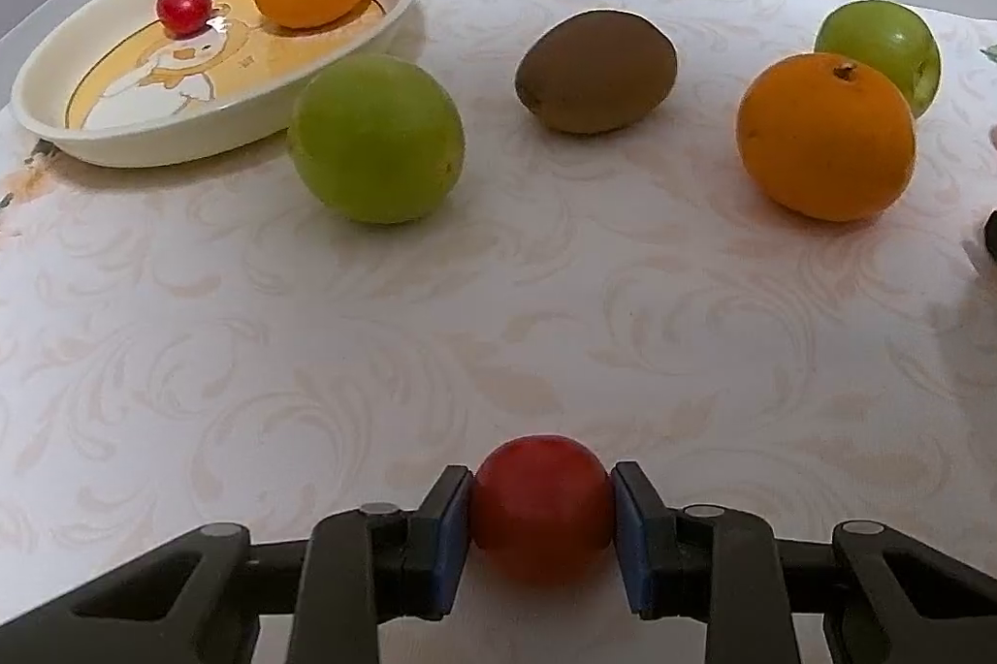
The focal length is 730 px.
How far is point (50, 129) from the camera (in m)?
0.224
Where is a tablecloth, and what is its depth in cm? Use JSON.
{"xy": [458, 308], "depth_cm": 20.7}
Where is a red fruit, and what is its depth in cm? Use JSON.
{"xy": [542, 507], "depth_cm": 13.5}
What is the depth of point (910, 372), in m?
0.188
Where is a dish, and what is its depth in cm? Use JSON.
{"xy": [99, 134], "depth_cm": 22.0}
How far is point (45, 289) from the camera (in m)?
0.218
